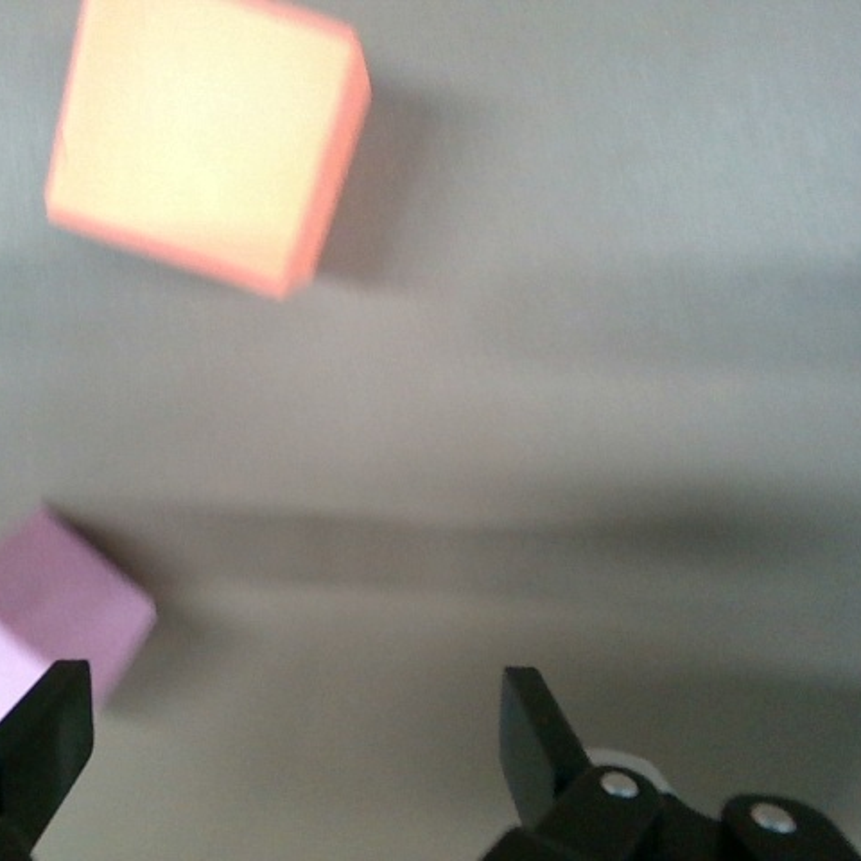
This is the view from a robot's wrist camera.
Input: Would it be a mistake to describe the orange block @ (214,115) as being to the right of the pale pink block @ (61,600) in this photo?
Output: no
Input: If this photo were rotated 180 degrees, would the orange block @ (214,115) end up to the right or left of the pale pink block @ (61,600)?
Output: left
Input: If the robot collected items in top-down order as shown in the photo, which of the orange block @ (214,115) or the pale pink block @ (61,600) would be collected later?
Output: the pale pink block
